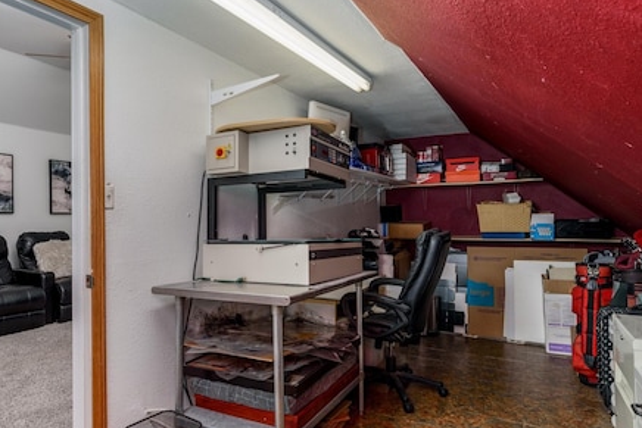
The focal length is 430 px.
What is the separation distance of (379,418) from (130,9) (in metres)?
2.53

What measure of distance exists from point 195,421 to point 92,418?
435 millimetres

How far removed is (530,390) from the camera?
117 inches

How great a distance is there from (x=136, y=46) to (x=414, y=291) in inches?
81.6

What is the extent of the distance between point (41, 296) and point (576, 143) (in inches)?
193

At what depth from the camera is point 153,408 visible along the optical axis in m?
2.01

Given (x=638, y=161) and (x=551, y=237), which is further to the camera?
(x=551, y=237)

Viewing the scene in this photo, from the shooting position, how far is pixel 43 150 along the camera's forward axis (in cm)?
526

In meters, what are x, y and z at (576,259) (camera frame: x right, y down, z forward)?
(2.30, 0.41, 4.13)

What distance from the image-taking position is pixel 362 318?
2772 millimetres

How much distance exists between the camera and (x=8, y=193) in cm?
488

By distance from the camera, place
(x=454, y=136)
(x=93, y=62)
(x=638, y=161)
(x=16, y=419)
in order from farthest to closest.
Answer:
1. (x=454, y=136)
2. (x=16, y=419)
3. (x=93, y=62)
4. (x=638, y=161)

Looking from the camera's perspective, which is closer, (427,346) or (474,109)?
(474,109)

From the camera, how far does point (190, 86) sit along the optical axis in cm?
228

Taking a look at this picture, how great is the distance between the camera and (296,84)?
307cm

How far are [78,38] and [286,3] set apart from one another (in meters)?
0.91

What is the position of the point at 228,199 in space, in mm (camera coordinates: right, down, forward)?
(-579, -92, 2601)

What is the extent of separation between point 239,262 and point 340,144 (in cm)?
92

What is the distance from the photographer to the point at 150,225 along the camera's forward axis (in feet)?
6.66

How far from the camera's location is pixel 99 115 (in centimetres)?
176

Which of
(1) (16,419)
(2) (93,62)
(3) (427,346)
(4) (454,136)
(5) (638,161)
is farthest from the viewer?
(4) (454,136)

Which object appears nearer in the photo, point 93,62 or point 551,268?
point 93,62

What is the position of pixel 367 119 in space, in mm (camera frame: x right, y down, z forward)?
(422, -899, 4131)
